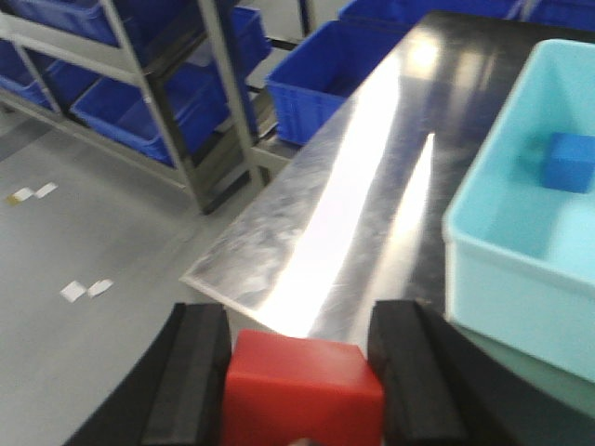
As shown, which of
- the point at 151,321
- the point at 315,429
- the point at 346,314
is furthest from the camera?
the point at 151,321

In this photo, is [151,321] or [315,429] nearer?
[315,429]

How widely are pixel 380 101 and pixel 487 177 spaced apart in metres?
0.23

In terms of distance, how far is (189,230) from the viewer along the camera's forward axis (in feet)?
4.79

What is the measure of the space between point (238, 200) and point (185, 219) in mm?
182

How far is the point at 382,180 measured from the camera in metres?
0.45

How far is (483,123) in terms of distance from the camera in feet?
1.59

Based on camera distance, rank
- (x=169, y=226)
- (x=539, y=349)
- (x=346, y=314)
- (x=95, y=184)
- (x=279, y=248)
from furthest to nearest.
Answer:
(x=95, y=184) > (x=169, y=226) > (x=279, y=248) > (x=346, y=314) > (x=539, y=349)

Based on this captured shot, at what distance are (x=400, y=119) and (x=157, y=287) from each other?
1.02 meters

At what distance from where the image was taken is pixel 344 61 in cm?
125.7

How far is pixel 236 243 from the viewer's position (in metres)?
0.41

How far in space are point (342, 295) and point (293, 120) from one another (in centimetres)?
77.0

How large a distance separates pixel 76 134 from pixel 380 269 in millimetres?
1592

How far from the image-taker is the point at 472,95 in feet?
1.70

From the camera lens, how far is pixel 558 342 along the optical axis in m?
0.29

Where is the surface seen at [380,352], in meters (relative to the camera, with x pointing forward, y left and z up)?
(0.099, -0.018, -0.031)

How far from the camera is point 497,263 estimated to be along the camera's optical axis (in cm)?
26.6

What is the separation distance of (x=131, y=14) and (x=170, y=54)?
0.14 metres

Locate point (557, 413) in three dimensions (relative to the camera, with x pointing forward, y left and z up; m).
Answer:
(0.069, -0.039, -0.031)

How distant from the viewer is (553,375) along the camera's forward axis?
302mm

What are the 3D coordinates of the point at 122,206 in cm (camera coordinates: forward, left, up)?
(157.0, 59.1, 0.0)

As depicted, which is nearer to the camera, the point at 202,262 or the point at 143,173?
the point at 202,262

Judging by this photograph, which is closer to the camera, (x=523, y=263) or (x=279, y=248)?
(x=523, y=263)
